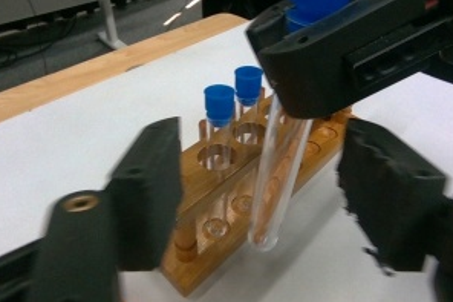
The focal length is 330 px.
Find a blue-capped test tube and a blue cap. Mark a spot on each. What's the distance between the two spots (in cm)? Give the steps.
Blue-capped test tube: at (218, 92), depth ≈ 17.7 cm
Blue cap: at (248, 74), depth ≈ 19.0 cm
Gap in the image plane ≈ 2.1 cm
Depth gap = 19.0 - 17.7 = 1.3 cm
Distance = sqrt(gap in the image plane^2 + depth gap^2) = sqrt(2.1^2 + 1.3^2) = 2.5 cm
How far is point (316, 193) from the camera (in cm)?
28.4
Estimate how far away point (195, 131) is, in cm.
34.4
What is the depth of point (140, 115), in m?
0.36
